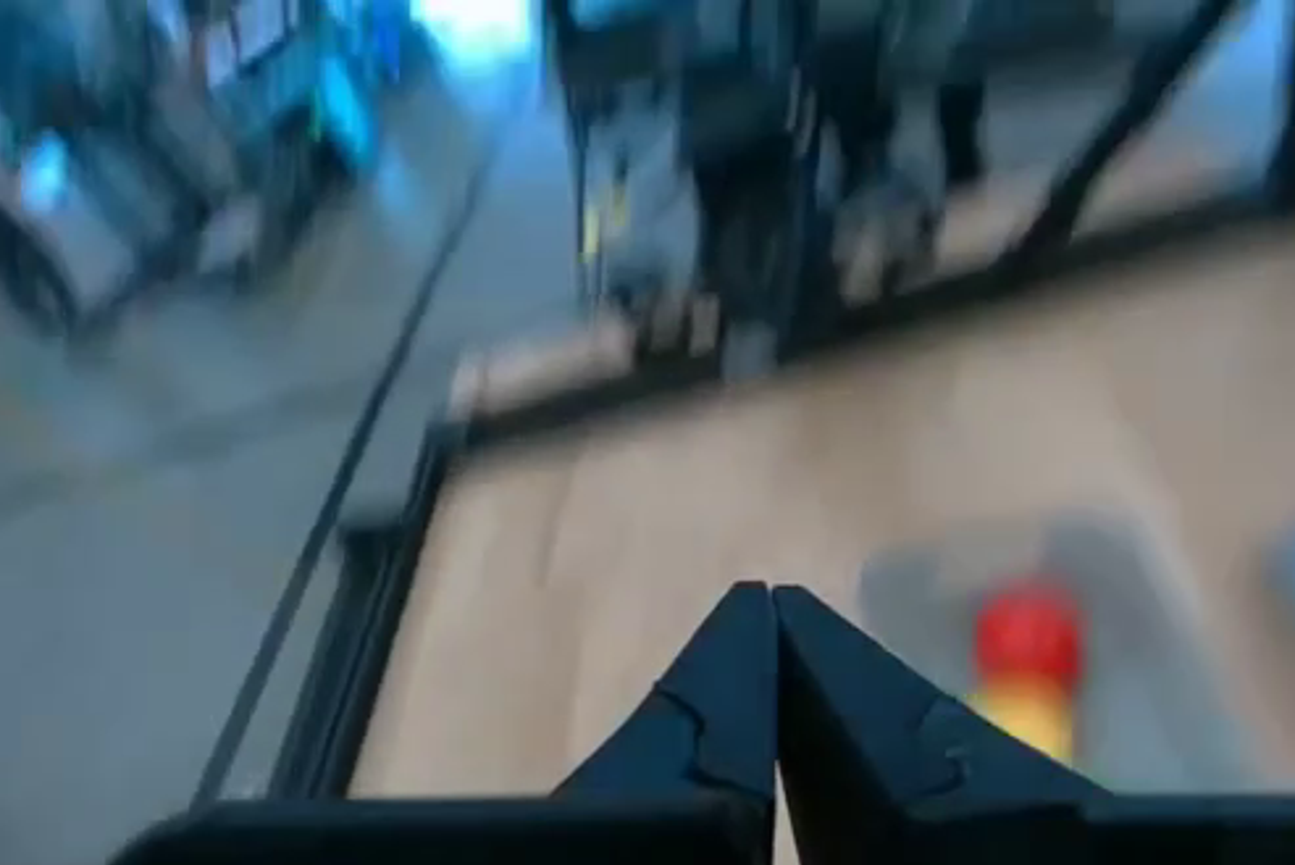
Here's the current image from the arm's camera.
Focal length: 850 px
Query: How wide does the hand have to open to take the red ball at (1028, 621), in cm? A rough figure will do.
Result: 5cm
